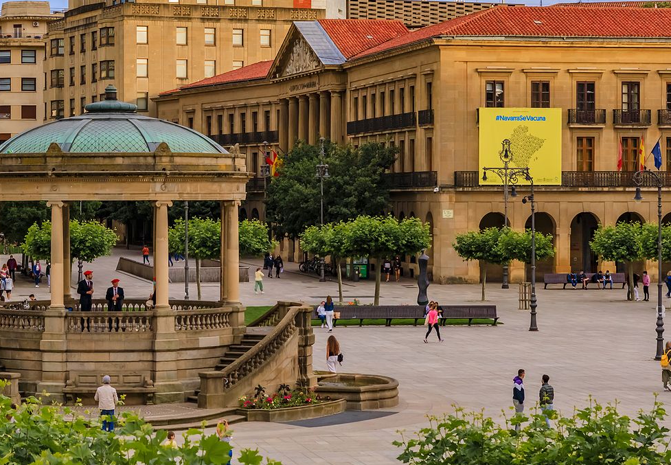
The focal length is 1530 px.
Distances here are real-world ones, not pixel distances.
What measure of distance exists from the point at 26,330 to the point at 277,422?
662 cm

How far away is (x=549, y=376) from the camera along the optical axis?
134 ft

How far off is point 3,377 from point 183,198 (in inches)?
229

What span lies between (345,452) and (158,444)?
17.5 m

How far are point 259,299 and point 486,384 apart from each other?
2987cm

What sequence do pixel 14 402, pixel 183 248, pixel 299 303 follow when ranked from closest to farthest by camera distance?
pixel 14 402 → pixel 299 303 → pixel 183 248

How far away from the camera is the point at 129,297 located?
6907 cm

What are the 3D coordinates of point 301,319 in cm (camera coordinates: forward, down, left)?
(3617, 206, 81)

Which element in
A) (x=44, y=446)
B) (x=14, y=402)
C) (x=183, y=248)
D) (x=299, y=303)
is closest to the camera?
(x=44, y=446)

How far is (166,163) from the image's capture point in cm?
3519

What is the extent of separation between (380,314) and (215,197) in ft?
73.1

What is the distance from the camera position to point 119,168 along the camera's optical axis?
34.9 meters

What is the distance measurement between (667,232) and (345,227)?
13865 millimetres

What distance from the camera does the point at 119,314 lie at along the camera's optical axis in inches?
1389

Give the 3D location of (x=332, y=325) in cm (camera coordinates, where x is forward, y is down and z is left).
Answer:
(5151, 311, 12)

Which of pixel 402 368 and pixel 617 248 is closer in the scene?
pixel 402 368

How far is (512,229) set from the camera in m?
79.9

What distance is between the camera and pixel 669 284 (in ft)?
225

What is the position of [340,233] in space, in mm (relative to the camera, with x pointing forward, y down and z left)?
(64154, 29, -226)

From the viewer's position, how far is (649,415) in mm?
17772

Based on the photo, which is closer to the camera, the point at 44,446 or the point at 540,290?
the point at 44,446

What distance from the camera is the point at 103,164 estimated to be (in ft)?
115

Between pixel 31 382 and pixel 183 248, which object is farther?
pixel 183 248
